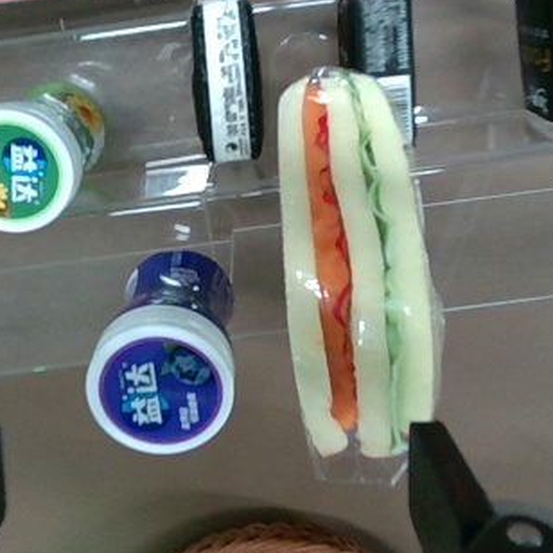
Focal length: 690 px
<question>camera to the blue-lidded tub distance pls
I need it in cm. A rough figure will do. Just the number.</question>
<answer>25</answer>
<question>For a two-finger grasp, how wide is the blue-lidded tub, in cm? A rough figure will do. Just the number.</question>
<answer>5</answer>
